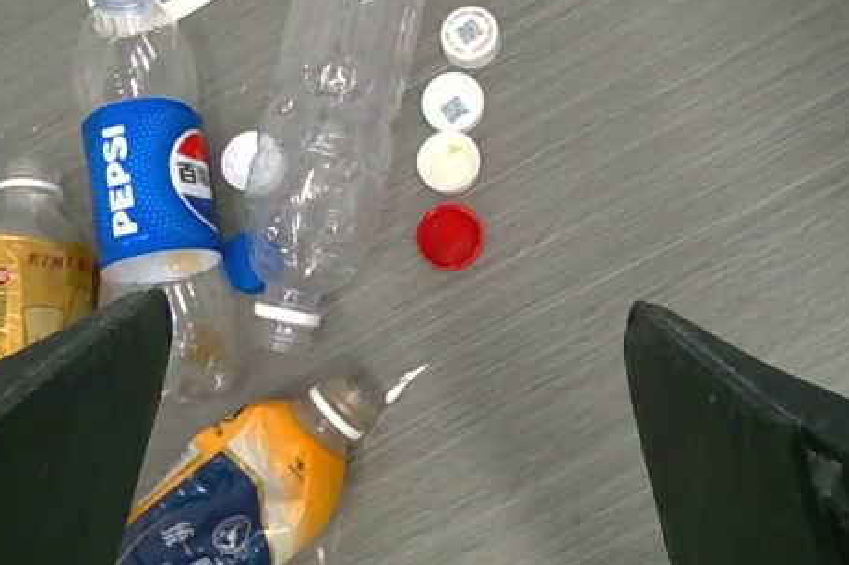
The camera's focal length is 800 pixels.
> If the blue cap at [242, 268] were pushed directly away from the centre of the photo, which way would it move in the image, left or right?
Left
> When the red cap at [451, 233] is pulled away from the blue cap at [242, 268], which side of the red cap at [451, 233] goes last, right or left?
Left
